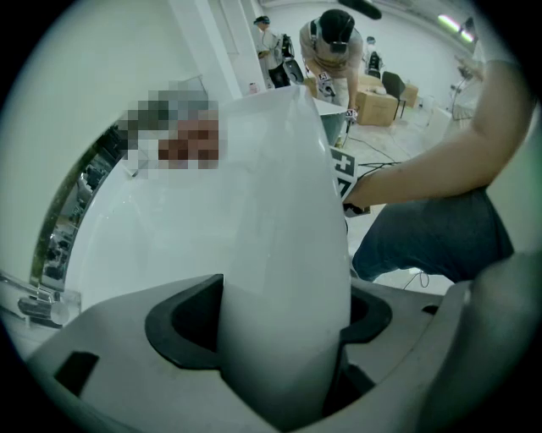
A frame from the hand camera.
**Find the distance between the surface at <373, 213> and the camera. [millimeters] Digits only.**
823

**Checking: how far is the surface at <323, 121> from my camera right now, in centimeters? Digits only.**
40.8

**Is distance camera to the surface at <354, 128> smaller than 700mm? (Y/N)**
N

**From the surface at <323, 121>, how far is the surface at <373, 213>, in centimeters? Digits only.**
78.4

